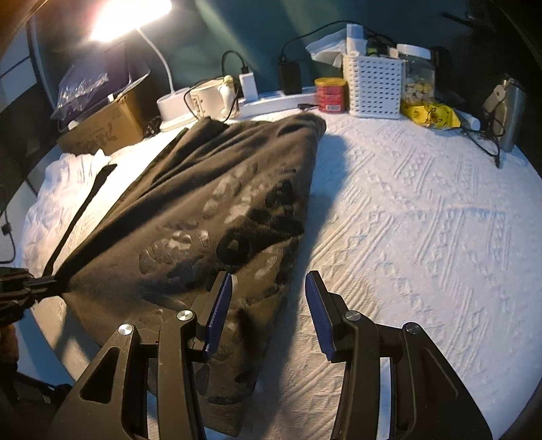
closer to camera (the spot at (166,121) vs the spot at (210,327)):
spot at (210,327)
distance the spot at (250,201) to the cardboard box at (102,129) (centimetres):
47
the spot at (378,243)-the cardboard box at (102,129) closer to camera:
spot at (378,243)
